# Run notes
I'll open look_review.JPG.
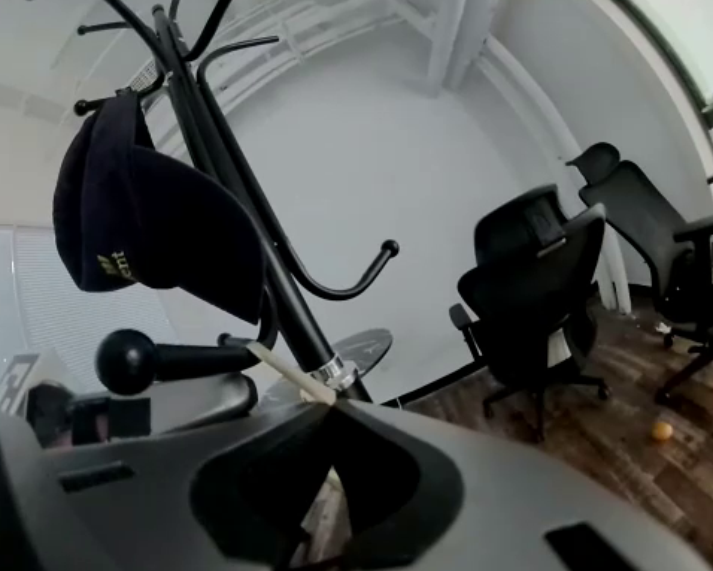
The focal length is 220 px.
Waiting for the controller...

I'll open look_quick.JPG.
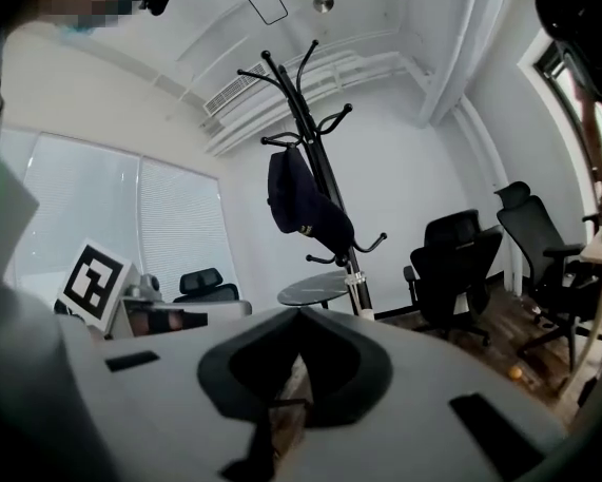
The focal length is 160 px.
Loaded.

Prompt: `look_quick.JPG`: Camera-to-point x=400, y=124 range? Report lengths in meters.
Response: 1.40 m

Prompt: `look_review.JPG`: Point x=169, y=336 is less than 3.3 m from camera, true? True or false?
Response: true

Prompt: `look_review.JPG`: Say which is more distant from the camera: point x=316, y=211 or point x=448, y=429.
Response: point x=316, y=211

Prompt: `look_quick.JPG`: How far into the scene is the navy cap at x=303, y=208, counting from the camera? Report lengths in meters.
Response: 0.31 m

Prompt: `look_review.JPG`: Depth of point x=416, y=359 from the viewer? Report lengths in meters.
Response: 1.56 m

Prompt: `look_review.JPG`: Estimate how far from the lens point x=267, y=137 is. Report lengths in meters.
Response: 1.59 m

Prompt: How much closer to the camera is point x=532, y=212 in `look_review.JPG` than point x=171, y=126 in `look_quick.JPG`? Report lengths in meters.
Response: 0.92 m

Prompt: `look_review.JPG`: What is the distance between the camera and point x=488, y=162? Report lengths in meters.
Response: 1.42 m

